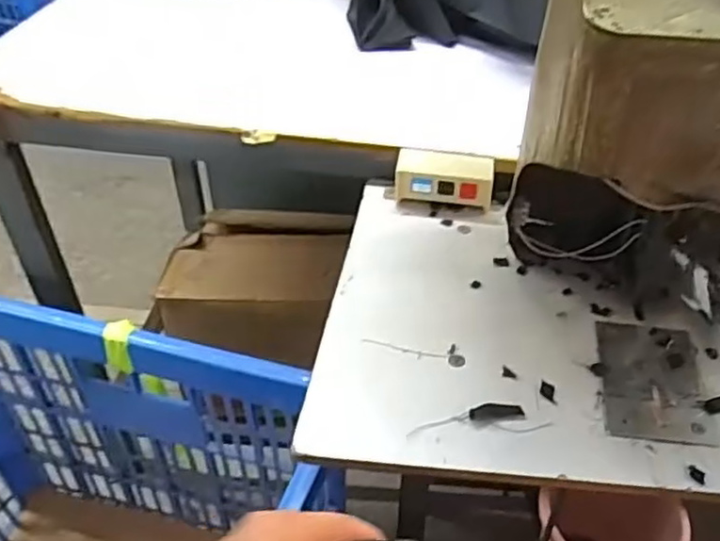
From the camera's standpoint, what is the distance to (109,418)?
3.461ft

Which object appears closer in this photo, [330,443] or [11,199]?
[330,443]

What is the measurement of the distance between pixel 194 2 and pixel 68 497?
833mm

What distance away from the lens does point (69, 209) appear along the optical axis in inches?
75.33

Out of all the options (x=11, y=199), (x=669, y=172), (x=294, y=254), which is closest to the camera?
(x=669, y=172)

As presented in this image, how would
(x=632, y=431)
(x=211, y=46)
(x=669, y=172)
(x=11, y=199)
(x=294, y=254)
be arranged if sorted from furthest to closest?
(x=294, y=254) → (x=211, y=46) → (x=11, y=199) → (x=632, y=431) → (x=669, y=172)

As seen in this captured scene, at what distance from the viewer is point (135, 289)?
1662 millimetres

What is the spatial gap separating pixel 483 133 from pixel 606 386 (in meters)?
0.504

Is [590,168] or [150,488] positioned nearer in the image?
[590,168]

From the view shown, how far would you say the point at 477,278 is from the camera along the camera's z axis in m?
0.686

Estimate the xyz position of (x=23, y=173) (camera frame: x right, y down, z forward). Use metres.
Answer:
(-0.413, -0.116, 0.948)

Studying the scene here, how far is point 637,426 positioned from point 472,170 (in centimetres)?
35.0

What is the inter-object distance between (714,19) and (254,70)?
0.764 m

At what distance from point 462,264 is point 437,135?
352mm

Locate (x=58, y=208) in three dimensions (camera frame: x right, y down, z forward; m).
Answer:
(-0.756, -0.149, 1.918)

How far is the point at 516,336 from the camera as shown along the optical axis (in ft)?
2.017

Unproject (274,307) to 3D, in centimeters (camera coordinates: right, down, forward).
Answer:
(-14.7, 7.0, 125.8)

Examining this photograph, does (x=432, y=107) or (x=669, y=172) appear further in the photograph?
(x=432, y=107)

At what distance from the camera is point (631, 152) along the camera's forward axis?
42.3cm

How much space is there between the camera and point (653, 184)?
0.443 metres

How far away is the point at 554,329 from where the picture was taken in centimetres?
62.0

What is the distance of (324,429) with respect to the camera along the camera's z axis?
21.15 inches

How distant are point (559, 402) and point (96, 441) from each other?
802 mm
